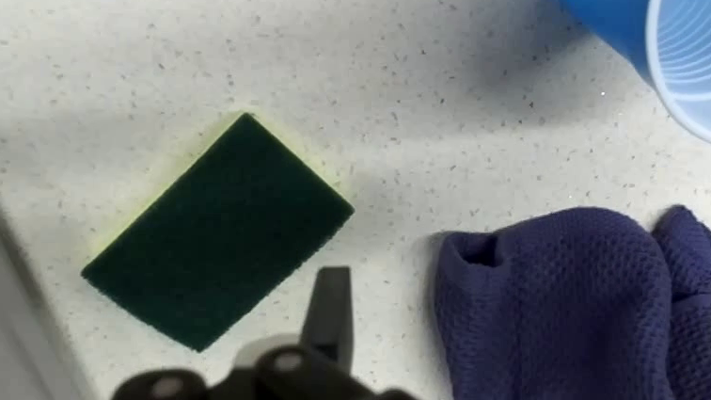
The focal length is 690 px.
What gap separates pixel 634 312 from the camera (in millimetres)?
318

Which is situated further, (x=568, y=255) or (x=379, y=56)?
(x=568, y=255)

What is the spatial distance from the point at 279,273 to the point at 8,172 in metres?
0.126

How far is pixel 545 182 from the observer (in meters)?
0.349

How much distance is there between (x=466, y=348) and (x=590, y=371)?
6.2cm

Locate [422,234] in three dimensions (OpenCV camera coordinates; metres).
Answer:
(0.035, 0.018, 0.353)

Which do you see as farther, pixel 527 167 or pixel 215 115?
pixel 527 167

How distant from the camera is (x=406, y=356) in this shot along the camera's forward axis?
386 mm

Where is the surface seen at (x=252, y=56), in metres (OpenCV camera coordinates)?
(-0.044, -0.062, 0.304)

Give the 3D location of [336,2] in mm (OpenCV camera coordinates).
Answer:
(-8, -85, 298)

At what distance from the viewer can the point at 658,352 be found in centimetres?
29.2

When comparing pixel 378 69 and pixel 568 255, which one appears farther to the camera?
pixel 568 255

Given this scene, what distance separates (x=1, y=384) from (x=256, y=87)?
0.202m

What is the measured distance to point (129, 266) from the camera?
320 millimetres

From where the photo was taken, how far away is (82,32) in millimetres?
292

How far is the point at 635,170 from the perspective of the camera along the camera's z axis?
0.352 meters

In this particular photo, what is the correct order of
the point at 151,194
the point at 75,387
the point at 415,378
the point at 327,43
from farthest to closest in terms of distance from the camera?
the point at 415,378, the point at 75,387, the point at 151,194, the point at 327,43

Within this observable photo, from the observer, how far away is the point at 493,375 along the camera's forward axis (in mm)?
368

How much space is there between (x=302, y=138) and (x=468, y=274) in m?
0.101

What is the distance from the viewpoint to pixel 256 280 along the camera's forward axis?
33.0 cm

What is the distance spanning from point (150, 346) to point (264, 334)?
58 millimetres

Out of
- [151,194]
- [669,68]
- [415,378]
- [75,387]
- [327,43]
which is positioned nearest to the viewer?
[669,68]

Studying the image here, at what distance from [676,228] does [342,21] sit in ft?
0.679
